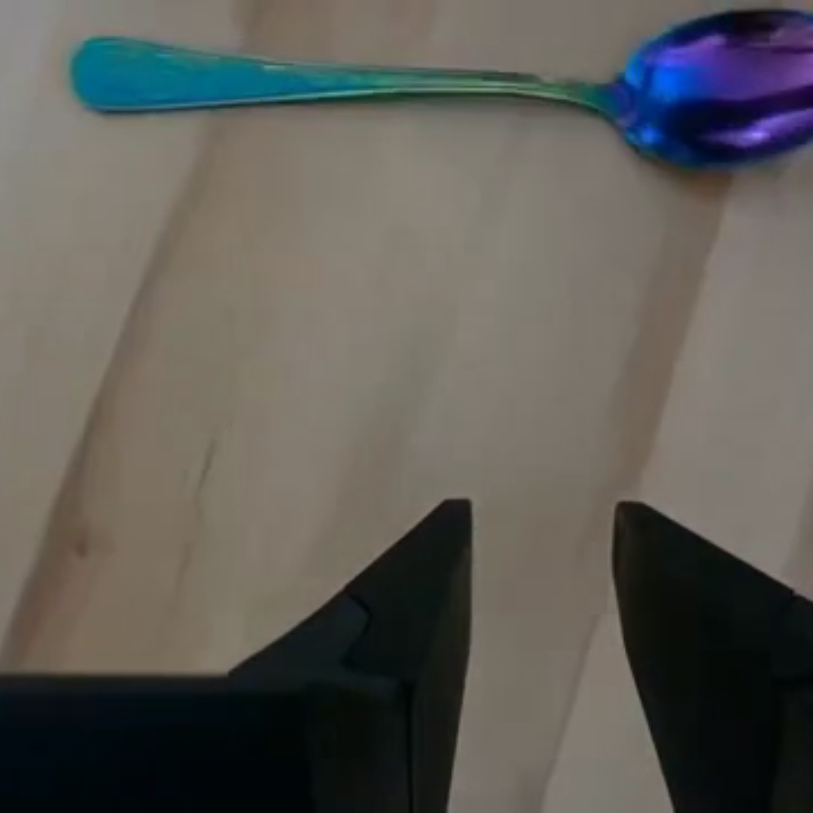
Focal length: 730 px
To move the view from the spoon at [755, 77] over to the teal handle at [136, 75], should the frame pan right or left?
left
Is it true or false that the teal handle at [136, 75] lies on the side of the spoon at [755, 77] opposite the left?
false
